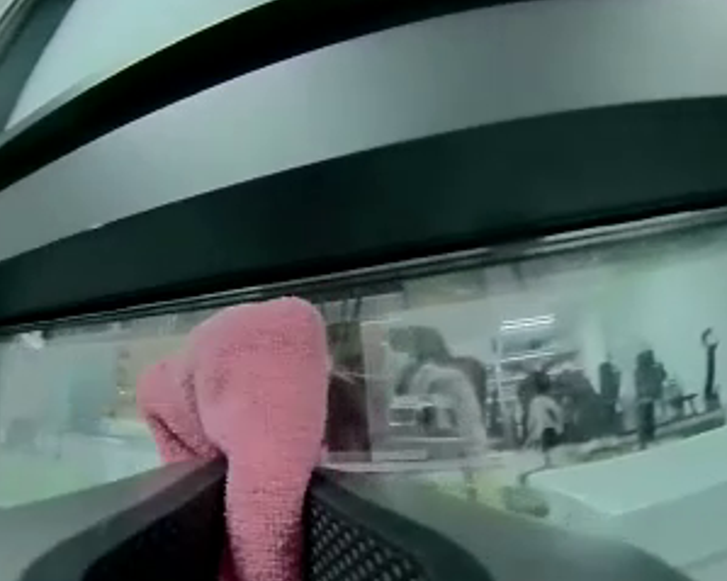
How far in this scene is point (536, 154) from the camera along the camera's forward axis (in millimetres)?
114

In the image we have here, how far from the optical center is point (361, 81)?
0.359 ft

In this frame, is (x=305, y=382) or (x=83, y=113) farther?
(x=83, y=113)

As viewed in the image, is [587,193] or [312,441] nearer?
[312,441]

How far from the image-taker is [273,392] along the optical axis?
0.09 meters

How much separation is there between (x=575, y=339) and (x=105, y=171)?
240 mm

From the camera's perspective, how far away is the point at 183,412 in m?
0.10

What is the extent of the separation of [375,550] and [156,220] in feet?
0.41

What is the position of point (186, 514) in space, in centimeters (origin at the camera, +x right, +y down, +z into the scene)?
(-3.9, 5.4, 7.2)

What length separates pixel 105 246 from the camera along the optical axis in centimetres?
13.0

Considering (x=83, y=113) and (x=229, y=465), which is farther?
(x=83, y=113)

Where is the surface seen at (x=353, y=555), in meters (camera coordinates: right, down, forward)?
(0.001, 0.059, 0.074)

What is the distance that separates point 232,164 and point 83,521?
0.353 ft

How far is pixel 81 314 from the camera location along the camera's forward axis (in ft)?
0.66

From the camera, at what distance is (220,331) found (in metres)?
0.10

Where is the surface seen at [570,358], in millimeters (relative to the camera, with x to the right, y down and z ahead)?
(109, 35, 189)

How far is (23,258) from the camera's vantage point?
128 mm

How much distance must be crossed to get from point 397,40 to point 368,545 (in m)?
0.14

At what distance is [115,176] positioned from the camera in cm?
12.2

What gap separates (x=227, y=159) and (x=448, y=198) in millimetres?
78

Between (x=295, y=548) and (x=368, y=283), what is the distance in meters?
0.12
